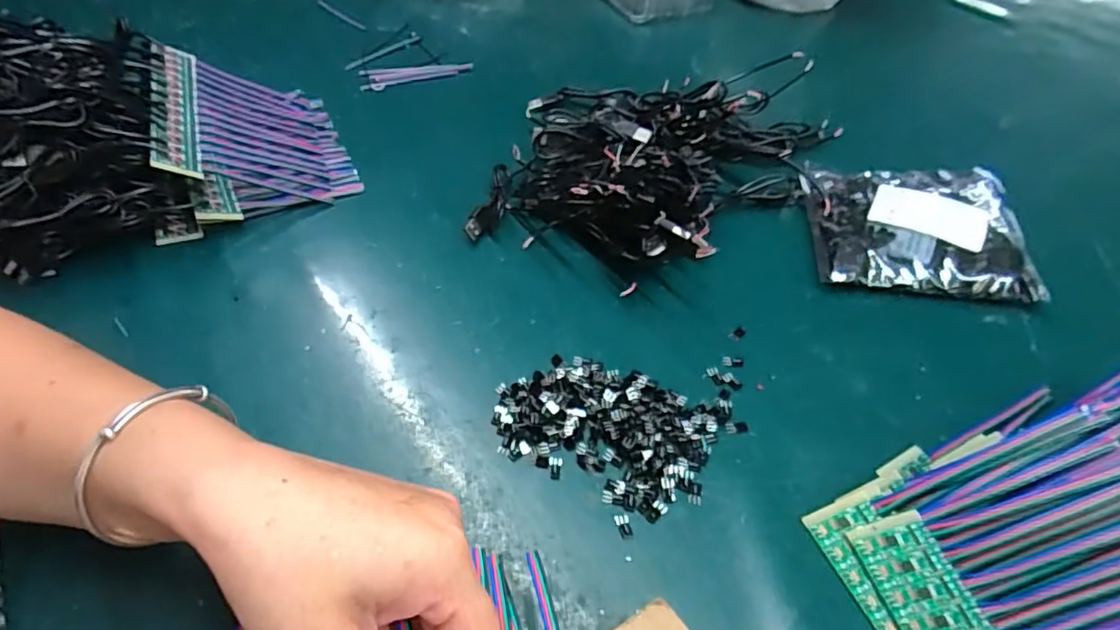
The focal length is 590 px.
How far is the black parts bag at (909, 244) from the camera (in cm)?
42.6
